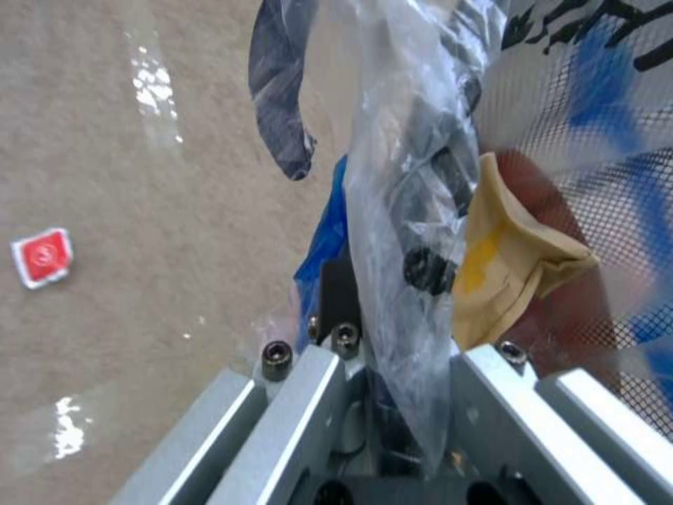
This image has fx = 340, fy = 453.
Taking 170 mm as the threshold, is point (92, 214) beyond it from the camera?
yes
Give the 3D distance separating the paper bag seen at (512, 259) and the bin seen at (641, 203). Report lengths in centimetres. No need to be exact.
~6 cm
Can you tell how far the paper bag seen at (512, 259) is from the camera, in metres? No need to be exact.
~0.18 m
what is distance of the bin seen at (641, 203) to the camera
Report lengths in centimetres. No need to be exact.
~17 cm
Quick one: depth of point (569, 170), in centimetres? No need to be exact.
~19 cm
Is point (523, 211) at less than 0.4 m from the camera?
yes
